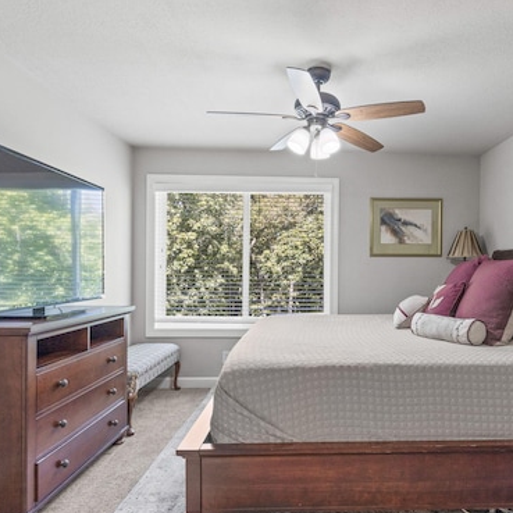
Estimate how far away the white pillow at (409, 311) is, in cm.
292.8
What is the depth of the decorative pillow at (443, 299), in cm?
267.8
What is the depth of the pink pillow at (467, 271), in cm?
297.9
